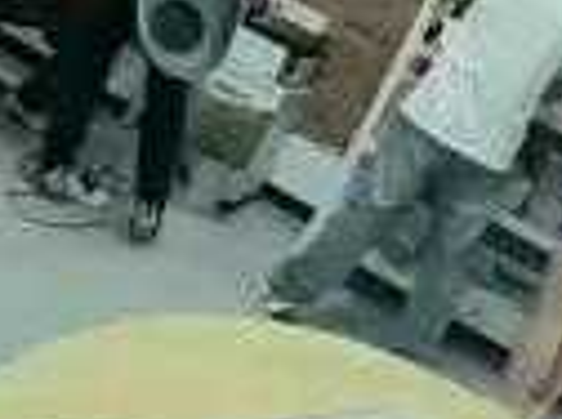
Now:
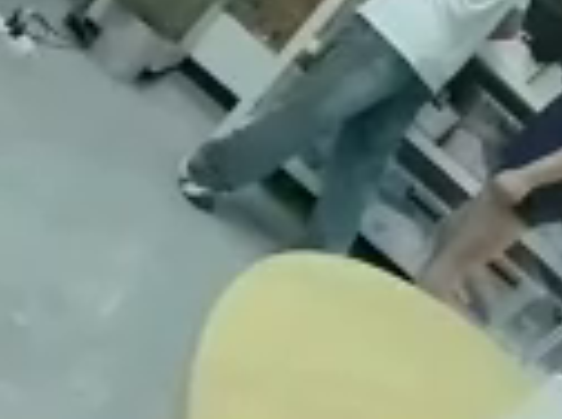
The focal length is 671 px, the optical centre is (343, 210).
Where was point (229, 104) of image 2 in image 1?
[307, 218]
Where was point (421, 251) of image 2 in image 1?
[520, 326]
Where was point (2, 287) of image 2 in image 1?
out of view
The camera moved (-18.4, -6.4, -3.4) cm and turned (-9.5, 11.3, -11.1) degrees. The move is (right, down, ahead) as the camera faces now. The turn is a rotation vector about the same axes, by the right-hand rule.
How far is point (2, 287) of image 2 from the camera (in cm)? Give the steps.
In image 1: out of view, so can't triangulate
Estimated depth ≈ 126.2 cm
